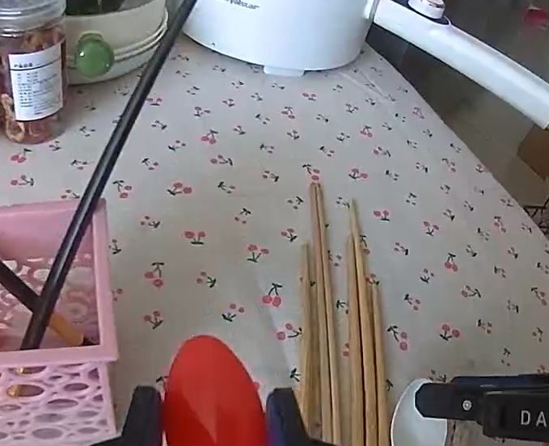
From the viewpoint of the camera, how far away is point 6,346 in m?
0.238

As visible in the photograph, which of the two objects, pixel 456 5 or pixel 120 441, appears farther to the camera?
pixel 456 5

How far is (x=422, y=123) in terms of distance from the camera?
494 millimetres

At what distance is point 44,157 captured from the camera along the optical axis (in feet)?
1.121

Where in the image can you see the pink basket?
(16,353)

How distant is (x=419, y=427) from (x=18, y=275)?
0.760ft

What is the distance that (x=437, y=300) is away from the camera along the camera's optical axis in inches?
13.31

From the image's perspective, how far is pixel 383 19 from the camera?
1.466 ft

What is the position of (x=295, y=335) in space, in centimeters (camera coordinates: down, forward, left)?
(6.7, 29.3, -1.3)

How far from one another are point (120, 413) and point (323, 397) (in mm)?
112

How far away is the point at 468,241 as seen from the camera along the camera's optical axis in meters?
0.390

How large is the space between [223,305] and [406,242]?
0.508 ft

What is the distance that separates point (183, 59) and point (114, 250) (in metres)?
0.247

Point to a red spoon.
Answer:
(216, 418)

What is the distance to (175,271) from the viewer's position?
0.998 ft

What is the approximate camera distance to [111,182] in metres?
0.341

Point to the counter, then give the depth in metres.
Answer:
(437,224), 0.394 metres

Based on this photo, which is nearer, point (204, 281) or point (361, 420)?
point (361, 420)

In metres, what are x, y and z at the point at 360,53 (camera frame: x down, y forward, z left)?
(-0.202, 0.565, -0.105)
